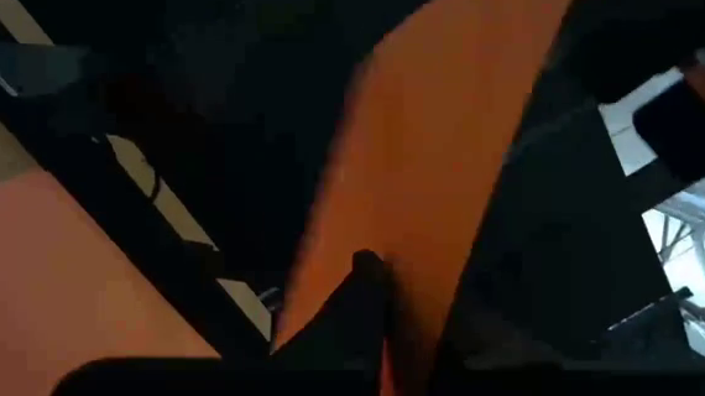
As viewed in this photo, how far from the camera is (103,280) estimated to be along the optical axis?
1.122 ft

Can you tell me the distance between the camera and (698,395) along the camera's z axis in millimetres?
35

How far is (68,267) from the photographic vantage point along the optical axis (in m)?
0.31

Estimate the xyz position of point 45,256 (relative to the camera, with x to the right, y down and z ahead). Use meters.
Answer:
(-0.234, 0.045, 0.298)

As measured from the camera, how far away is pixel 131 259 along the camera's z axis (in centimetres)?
39.0

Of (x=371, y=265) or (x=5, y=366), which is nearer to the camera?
(x=371, y=265)

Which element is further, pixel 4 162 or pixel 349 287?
pixel 4 162

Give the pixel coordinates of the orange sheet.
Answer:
[444, 160]

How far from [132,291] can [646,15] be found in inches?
16.56

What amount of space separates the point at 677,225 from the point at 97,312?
3324 mm

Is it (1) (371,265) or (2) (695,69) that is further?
(2) (695,69)

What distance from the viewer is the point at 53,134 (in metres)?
0.35

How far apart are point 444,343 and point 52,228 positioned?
1.196ft

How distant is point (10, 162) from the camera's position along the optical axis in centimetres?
31.7

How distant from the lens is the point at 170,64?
0.34 metres

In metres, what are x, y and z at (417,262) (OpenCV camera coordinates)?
(0.014, 0.014, 0.086)

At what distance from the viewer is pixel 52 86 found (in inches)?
13.84

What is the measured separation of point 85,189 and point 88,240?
0.05 m
